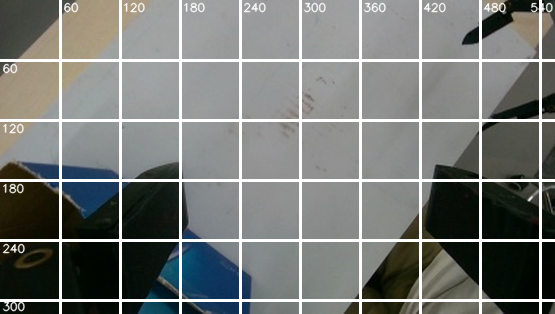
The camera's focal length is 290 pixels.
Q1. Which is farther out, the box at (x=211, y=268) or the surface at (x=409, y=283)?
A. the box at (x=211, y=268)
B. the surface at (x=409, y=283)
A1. B. the surface at (x=409, y=283)

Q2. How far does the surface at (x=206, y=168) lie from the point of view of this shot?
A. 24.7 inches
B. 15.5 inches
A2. B. 15.5 inches

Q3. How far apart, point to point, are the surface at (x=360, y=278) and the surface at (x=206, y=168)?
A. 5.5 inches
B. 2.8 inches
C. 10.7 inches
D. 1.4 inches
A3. C. 10.7 inches

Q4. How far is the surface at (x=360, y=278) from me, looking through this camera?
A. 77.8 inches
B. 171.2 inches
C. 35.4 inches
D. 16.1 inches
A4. D. 16.1 inches

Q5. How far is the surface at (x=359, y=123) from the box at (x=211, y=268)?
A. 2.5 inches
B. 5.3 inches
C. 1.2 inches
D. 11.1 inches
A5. D. 11.1 inches

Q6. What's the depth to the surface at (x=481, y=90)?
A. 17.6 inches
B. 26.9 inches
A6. A. 17.6 inches

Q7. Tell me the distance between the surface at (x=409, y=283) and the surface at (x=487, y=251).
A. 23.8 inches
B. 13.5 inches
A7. A. 23.8 inches

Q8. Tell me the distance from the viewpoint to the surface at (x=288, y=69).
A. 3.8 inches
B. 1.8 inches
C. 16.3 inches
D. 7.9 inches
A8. C. 16.3 inches

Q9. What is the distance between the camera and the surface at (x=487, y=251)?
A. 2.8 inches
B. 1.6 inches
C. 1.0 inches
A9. A. 2.8 inches

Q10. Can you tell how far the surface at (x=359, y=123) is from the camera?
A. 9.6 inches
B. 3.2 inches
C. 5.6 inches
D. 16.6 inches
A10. D. 16.6 inches

